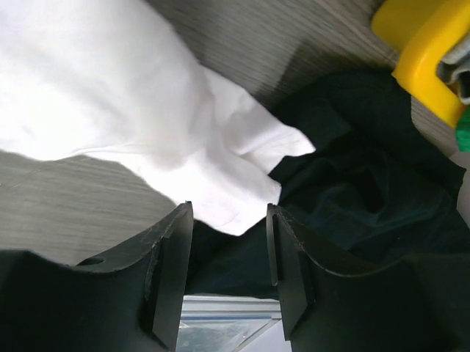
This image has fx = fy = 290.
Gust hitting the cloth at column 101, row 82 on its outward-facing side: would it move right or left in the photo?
right

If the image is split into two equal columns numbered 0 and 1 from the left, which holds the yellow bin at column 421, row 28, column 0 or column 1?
column 1

